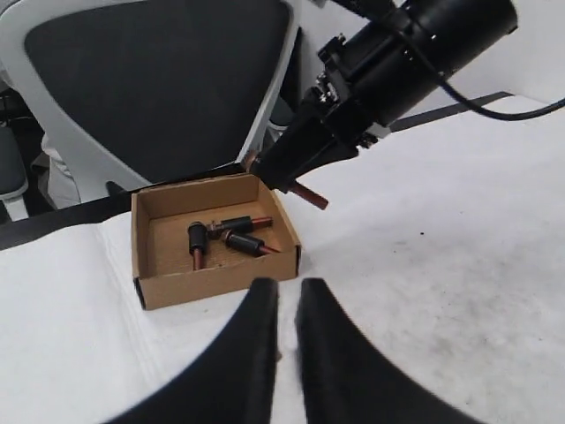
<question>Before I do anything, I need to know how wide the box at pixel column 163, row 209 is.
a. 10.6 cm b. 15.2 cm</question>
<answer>b. 15.2 cm</answer>
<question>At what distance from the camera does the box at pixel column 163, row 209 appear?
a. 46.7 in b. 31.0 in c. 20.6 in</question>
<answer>c. 20.6 in</answer>
